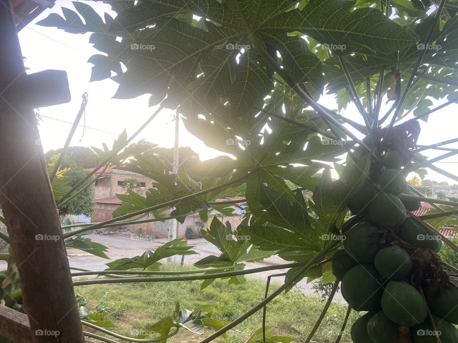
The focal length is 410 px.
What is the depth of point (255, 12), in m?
1.220
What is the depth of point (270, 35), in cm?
123.1
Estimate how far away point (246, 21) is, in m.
1.226
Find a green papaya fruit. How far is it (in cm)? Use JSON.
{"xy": [362, 287], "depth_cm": 120.0}
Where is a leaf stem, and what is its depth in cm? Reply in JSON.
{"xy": [193, 276], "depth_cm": 131.3}
